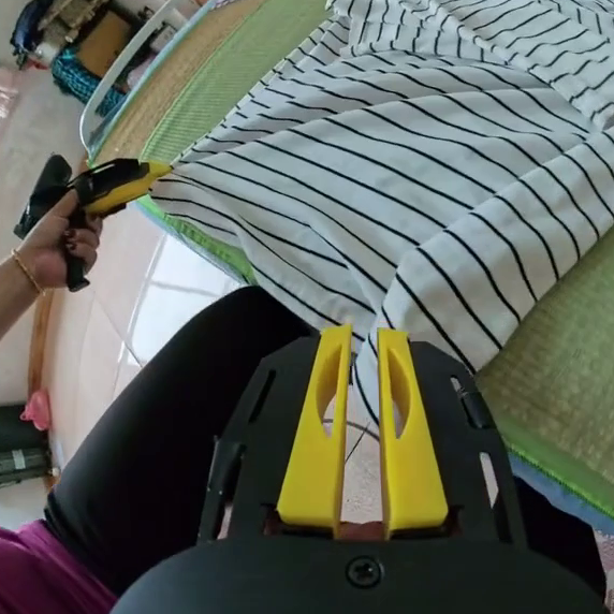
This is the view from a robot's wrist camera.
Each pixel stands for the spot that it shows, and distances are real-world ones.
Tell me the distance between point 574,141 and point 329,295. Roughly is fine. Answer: 24 cm.
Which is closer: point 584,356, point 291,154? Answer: Point 584,356.
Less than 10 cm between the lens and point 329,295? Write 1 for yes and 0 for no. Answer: 0
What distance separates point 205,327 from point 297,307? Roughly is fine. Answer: 9 cm.
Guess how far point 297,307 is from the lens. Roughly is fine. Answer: 24 cm.
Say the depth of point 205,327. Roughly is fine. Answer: 27 cm.
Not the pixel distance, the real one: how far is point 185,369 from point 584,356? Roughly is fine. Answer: 30 cm.
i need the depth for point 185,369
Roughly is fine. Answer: 25 cm.
